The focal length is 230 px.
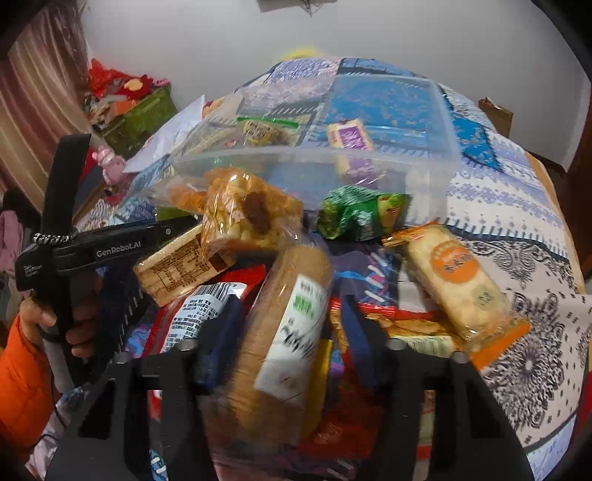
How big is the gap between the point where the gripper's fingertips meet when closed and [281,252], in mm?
33

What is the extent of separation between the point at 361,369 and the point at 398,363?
0.013 m

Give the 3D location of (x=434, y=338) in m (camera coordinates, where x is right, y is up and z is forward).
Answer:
(0.072, -0.046, 0.089)

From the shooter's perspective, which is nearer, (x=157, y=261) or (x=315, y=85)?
(x=157, y=261)

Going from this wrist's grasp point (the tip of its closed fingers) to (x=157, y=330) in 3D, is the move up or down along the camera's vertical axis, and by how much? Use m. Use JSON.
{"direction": "down", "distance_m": 0.020}

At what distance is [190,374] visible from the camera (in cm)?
6.2

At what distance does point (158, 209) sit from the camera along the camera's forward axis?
0.183 m

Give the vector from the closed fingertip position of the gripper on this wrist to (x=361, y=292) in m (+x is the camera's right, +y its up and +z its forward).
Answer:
(0.046, 0.006, 0.013)

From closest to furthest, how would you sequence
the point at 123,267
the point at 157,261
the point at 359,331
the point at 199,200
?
the point at 359,331
the point at 157,261
the point at 199,200
the point at 123,267

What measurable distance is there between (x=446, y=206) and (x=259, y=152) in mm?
166

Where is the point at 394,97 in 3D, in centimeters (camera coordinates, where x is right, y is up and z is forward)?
(13.9, 19.6, 23.4)

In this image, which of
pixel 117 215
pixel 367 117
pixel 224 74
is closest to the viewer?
pixel 367 117

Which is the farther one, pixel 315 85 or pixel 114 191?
pixel 114 191

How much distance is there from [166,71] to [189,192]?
5.614ft

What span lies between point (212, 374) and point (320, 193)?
14.5cm

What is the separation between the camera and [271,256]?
6.01 inches

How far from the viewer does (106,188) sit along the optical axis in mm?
787

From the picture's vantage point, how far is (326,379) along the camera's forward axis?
0.348ft

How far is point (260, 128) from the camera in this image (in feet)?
0.755

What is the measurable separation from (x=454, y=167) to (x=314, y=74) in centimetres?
39.9

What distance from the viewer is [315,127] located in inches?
10.87

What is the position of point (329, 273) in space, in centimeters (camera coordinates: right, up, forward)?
(2.2, -1.5, 12.5)

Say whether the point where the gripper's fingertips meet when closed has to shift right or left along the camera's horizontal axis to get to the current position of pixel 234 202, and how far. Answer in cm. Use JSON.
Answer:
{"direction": "left", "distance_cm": 3.2}

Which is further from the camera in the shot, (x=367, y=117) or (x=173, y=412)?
(x=367, y=117)

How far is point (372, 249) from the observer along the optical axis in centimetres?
15.8

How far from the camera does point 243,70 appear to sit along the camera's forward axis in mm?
1086

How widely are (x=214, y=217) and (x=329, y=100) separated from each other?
11.61 inches
